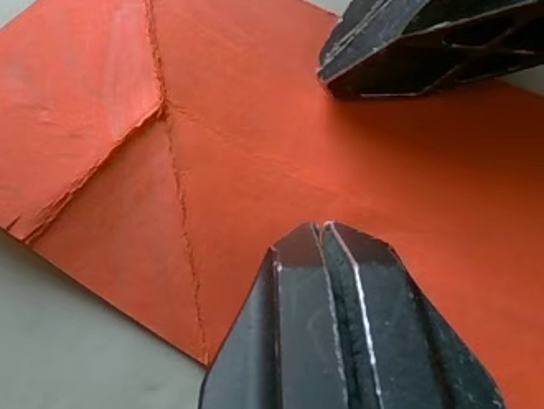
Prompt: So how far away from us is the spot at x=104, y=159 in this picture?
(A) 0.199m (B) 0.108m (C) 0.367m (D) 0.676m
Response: (B) 0.108m

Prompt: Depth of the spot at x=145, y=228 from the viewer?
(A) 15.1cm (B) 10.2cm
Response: (B) 10.2cm

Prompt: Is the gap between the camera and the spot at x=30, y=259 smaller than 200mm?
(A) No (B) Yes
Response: (B) Yes

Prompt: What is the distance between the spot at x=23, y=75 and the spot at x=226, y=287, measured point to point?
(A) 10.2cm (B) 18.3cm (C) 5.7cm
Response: (C) 5.7cm

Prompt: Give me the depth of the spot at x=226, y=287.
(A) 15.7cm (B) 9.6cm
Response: (B) 9.6cm

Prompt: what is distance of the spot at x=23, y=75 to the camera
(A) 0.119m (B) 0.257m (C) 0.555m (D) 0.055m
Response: (A) 0.119m

